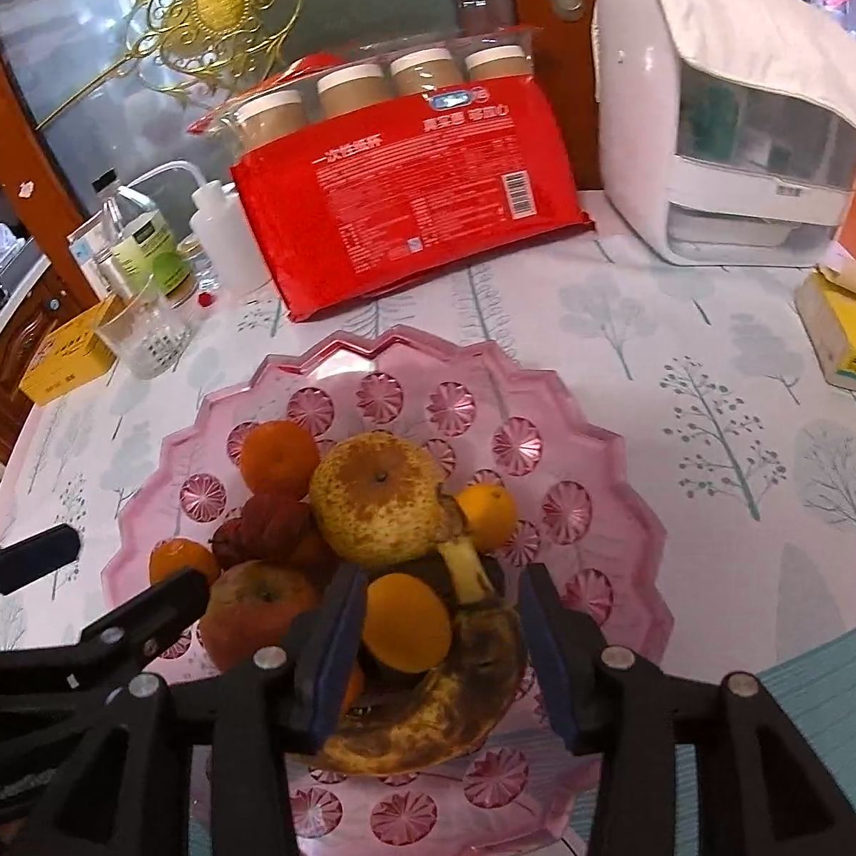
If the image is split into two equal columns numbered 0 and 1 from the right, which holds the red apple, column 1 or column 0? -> column 1
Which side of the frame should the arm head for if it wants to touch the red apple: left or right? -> left
